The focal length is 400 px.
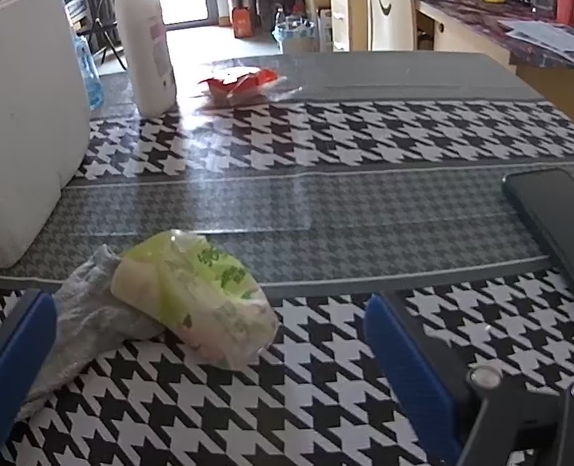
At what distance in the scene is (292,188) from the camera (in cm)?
28.9

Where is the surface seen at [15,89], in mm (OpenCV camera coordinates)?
(-178, -93, 208)

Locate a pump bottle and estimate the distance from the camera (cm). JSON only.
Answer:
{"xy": [144, 46], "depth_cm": 33.5}

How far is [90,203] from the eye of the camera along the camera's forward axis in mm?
281

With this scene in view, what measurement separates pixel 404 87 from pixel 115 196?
0.331 metres

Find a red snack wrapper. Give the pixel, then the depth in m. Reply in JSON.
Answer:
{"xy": [242, 81], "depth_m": 0.384}

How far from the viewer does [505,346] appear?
18.5cm

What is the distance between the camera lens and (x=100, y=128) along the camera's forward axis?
1.228 feet

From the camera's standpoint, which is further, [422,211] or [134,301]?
[422,211]

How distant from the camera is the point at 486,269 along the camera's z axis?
226 mm

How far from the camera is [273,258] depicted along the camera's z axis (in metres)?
0.239

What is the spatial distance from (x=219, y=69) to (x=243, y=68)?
9.4 centimetres

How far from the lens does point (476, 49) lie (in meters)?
0.670

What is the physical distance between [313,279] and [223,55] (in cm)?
288.5

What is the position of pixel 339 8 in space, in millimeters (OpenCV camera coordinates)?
(301, -1085, 1750)

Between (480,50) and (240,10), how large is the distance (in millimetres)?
2886

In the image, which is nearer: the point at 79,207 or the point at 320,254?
the point at 320,254

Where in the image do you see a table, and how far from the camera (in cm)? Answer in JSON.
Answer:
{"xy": [340, 156], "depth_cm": 31.9}

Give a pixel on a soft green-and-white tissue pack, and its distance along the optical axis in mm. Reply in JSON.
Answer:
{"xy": [196, 297], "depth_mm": 179}

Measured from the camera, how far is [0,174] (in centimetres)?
20.3

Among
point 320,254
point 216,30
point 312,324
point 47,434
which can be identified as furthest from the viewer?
point 216,30
